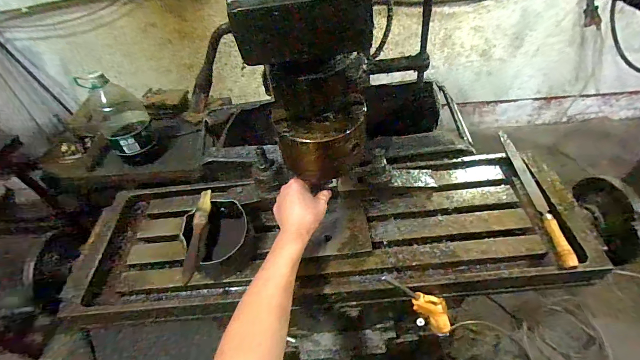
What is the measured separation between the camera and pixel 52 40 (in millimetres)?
1557

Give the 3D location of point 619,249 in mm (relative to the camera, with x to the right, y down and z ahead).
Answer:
(486, 113, 523)

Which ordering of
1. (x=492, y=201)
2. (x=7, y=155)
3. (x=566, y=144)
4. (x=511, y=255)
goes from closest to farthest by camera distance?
1. (x=511, y=255)
2. (x=492, y=201)
3. (x=7, y=155)
4. (x=566, y=144)

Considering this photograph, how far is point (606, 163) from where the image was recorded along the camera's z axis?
1.582 m

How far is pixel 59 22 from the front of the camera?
4.926 feet

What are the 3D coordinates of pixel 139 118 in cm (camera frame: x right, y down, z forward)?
(-69.9, -23.7, 126.8)

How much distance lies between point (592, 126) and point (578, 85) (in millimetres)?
251

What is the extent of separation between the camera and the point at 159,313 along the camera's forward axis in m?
0.469

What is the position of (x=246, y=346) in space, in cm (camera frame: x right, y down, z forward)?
(-6.9, 15.6, 30.9)

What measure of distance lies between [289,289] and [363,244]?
151 mm

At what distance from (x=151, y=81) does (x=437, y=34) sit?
4.929ft

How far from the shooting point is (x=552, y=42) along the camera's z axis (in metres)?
1.553

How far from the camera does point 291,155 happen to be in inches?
18.56

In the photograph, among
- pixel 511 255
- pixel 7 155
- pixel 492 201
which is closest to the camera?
pixel 511 255

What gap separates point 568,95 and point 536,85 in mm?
197

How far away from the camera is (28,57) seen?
1.561m

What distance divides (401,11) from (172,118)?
1069 mm

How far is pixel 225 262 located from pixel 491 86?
5.621 ft

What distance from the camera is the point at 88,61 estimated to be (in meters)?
1.657

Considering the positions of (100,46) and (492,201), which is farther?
(100,46)

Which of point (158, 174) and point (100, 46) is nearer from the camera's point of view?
point (158, 174)

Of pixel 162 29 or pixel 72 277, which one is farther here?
pixel 162 29

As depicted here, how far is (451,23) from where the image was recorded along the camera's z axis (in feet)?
4.828
